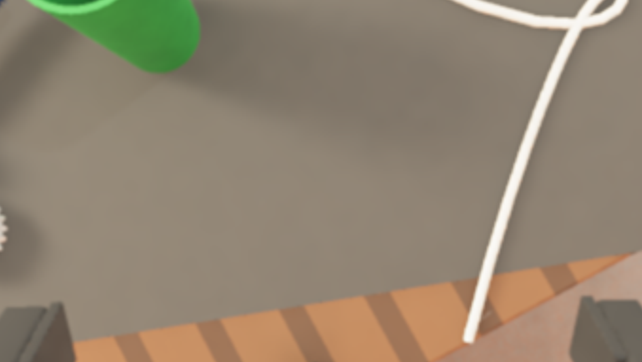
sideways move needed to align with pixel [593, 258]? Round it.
Right by 15 cm.
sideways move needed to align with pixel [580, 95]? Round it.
Right by 14 cm.
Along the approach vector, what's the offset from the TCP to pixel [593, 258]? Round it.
21 cm.
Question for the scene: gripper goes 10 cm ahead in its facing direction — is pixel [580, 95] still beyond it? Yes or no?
Yes.
